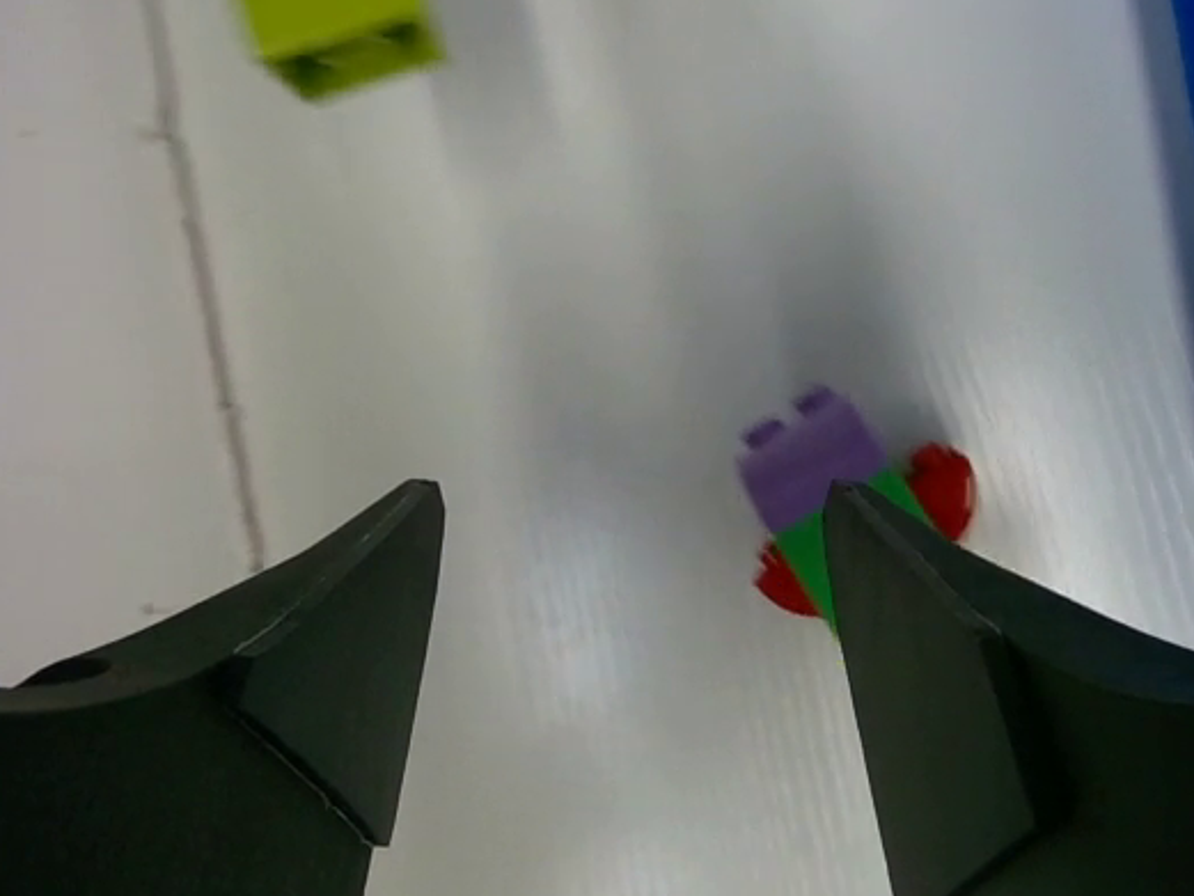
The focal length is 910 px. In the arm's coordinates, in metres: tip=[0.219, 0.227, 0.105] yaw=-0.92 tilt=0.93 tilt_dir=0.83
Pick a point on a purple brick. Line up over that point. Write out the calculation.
Purple brick: at (791, 464)
Spot straight below the gripper: (731, 471)
Error right in the image ≈ 0.022 m
Error up in the image ≈ 0.004 m
Image right, in the arm's axes = (cos(yaw), sin(yaw)) = (cos(-0.92), sin(-0.92)) = (0.606, -0.796)
Image up, in the arm's axes = (-sin(yaw), cos(yaw)) = (0.796, 0.606)
Move = error right × image right + error up × image up = 0.022 × (0.606, -0.796) + 0.004 × (0.796, 0.606) = (0.017, -0.015) m
New position = tip + move = (0.219, 0.227) + (0.017, -0.015) = (0.236, 0.212) m
Distance to move = √(0.017² + (-0.015)²) = 0.023 m
Already lined up (within 0.02 m)? 0.023 ≥ 0.02, so no
